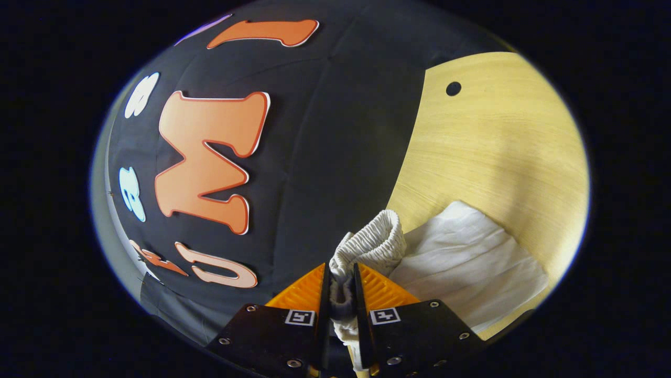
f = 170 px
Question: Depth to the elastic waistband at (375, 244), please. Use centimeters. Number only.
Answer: 15.5

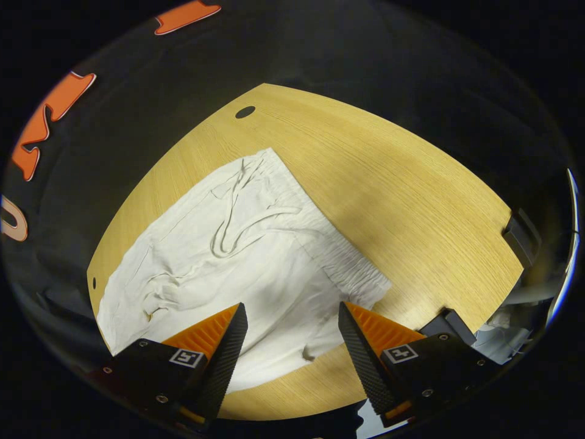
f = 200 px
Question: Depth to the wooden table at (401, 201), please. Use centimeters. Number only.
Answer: 20.4

